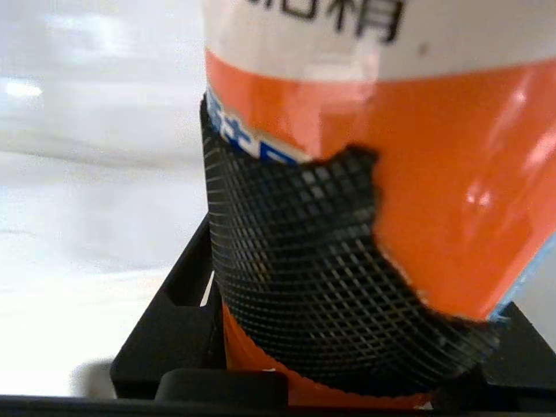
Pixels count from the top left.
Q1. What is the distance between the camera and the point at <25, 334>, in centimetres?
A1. Roughly 52.9 cm from the viewpoint.

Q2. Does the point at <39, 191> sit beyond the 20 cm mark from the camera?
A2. Yep.

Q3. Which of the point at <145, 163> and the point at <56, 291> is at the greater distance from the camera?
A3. The point at <56, 291> is further.

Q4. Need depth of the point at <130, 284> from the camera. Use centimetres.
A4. Around 53.5 cm.

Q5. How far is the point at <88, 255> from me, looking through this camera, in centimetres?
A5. The point at <88, 255> sits about 49.1 cm away.

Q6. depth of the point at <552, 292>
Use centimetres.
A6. Estimated at 51.3 cm.

